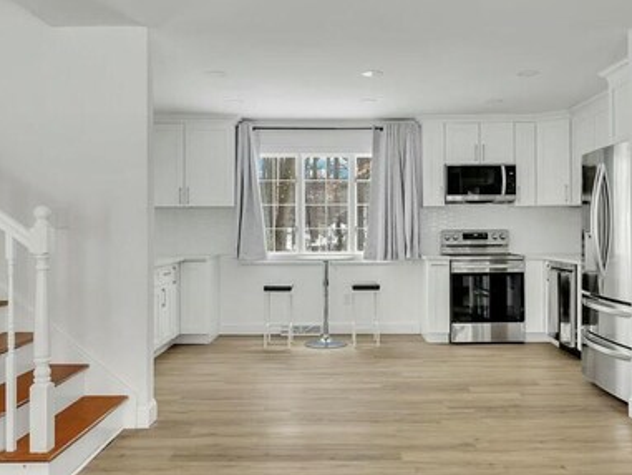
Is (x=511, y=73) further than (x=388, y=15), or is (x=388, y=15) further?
(x=511, y=73)

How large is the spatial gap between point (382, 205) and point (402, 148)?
0.67 m

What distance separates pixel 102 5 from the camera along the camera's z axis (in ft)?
11.1

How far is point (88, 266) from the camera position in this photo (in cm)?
376

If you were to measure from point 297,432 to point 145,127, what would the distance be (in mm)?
2043

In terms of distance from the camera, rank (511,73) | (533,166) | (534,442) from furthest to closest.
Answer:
(533,166) > (511,73) > (534,442)

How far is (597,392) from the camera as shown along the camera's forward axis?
175 inches

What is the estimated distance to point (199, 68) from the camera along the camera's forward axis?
4720 millimetres

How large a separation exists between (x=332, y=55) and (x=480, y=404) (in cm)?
264

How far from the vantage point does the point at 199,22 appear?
12.0 feet

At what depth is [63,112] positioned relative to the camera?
12.3 feet

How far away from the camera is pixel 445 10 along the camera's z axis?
11.1 ft

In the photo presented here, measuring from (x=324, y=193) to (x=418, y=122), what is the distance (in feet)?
4.45

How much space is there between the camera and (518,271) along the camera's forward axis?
6.37 metres

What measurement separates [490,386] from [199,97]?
360 centimetres

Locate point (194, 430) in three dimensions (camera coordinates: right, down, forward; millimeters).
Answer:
(-718, 1151, 3724)

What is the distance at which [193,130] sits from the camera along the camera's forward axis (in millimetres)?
6743

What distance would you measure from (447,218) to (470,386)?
2.70 metres

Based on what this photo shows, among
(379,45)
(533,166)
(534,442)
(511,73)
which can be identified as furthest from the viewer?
(533,166)

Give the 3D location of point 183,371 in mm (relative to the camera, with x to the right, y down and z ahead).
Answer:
(-1121, 1130, 5291)

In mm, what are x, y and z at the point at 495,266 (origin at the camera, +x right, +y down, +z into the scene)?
(1887, 302, 6364)

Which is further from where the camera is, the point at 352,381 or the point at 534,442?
the point at 352,381
